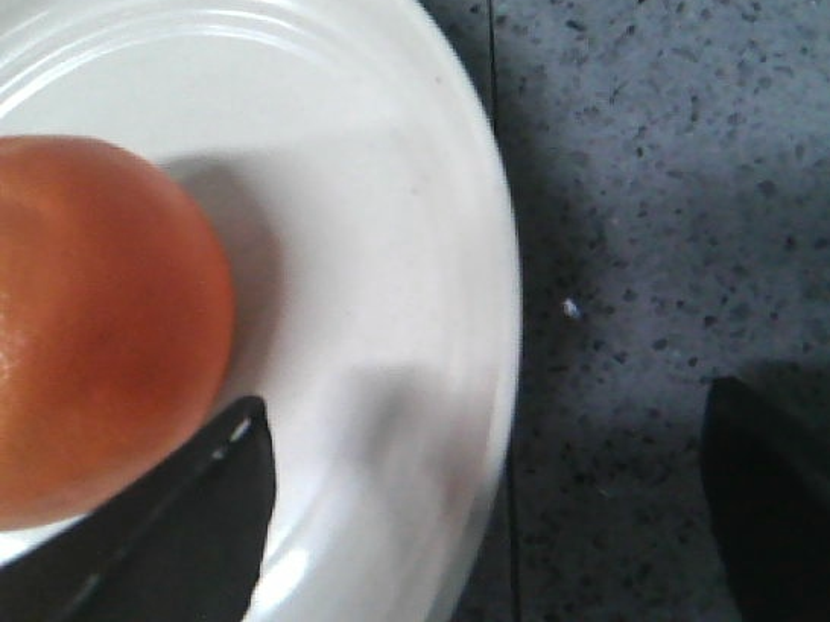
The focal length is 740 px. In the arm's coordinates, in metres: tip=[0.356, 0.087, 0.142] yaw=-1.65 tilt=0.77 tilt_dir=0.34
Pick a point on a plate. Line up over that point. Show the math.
Plate: pixel (218, 37)
Spot straight below the gripper: (495, 442)
Gap right in the image ≈ -0.070 m
Gap up in the image ≈ 0.097 m
Image right, in the arm's axes = (cos(yaw), sin(yaw)) = (cos(-1.65), sin(-1.65)) = (-0.079, -0.997)
Image up, in the arm's axes = (-sin(yaw), cos(yaw)) = (0.997, -0.079)
Move = gap right × image right + gap up × image up = -0.070 × (-0.079, -0.997) + 0.097 × (0.997, -0.079) = (0.102, 0.062) m
Target = tip + move = (0.356, 0.087) + (0.102, 0.062) = (0.458, 0.149) m
Distance to move = √(0.102² + 0.062²) = 0.119 m
Lined up before moving (within 0.02 m)? 0.119 ≥ 0.02, so no
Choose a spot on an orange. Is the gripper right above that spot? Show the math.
Orange: pixel (116, 288)
Spot straight below the gripper: (495, 442)
Gap right in the image ≈ -0.051 m
Gap up in the image ≈ 0.025 m
Image right, in the arm's axes = (cos(yaw), sin(yaw)) = (cos(-1.65), sin(-1.65)) = (-0.079, -0.997)
Image up, in the arm's axes = (-sin(yaw), cos(yaw)) = (0.997, -0.079)
Move = gap right × image right + gap up × image up = -0.051 × (-0.079, -0.997) + 0.025 × (0.997, -0.079) = (0.029, 0.049) m
Target = tip + move = (0.356, 0.087) + (0.029, 0.049) = (0.385, 0.136) m
Distance to move = √(0.029² + 0.049²) = 0.057 m
Lined up (within 0.02 m)? 0.057 ≥ 0.02, so no
